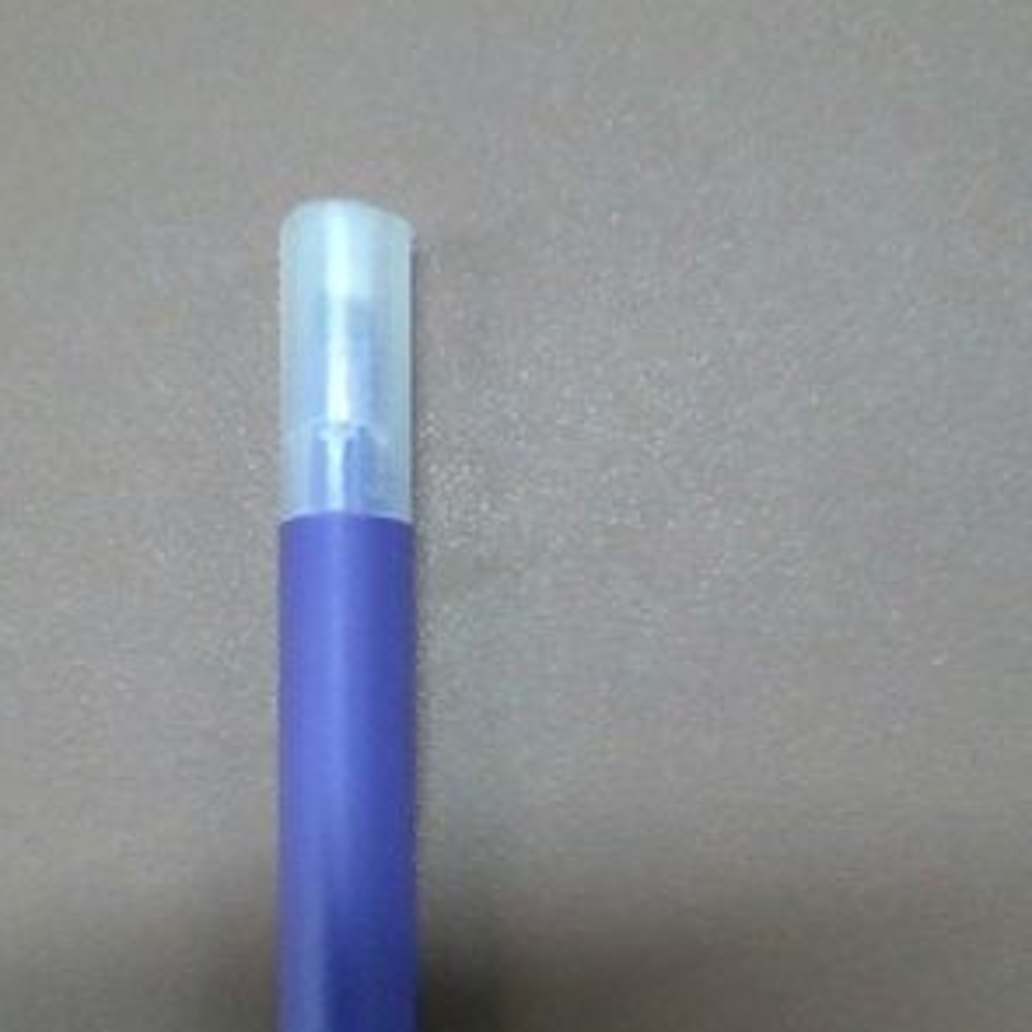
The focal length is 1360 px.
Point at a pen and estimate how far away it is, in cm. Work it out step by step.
Pixel: (341, 253)
Opposite edges: (281, 799), (414, 799)
Size in the image = 414 − 281 = 133 px
Real size ≈ 1.4 cm
Depth = focal length × real size ÷ size in the image = 1360 × 1.4 ÷ 133 = 14.3 cm
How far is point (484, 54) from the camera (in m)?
0.152
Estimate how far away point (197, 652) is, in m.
0.153
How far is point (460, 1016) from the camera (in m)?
0.152
